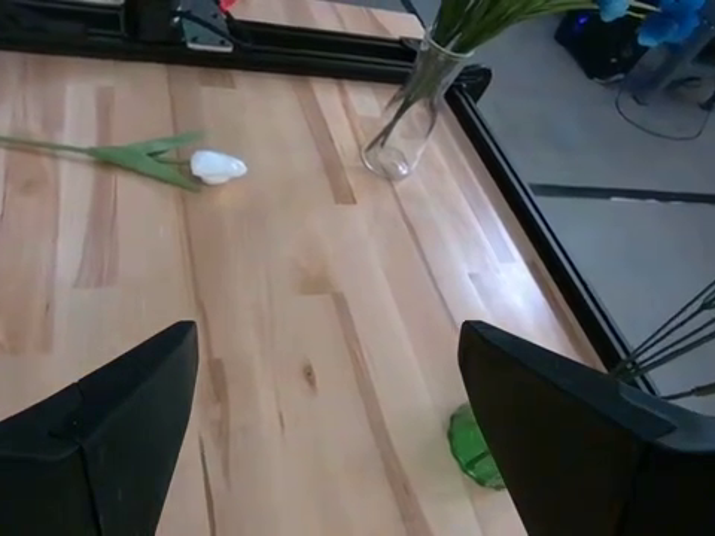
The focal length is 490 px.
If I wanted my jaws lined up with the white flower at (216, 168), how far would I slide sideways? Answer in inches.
Left: 3.1 inches
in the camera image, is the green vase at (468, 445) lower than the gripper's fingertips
Yes
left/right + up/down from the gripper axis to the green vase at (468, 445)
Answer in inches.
Right: 4.3 inches, then down: 7.2 inches
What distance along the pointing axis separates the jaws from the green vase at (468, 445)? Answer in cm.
Approx. 17.4 centimeters
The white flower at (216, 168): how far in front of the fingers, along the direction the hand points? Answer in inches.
Approx. 13.0 inches
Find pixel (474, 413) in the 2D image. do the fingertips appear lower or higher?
Higher
